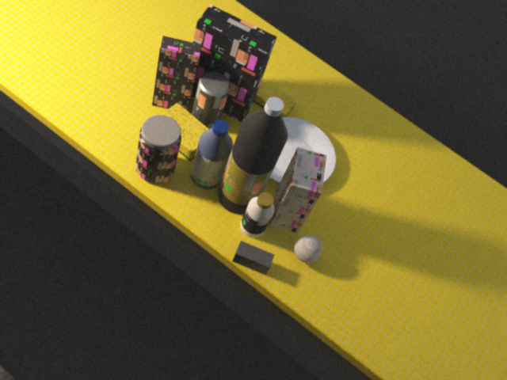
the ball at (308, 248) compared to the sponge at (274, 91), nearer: The ball
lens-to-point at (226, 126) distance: 1.18 metres
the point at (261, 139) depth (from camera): 1.09 metres
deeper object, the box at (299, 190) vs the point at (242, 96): The point at (242, 96)
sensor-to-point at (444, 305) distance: 1.29 metres
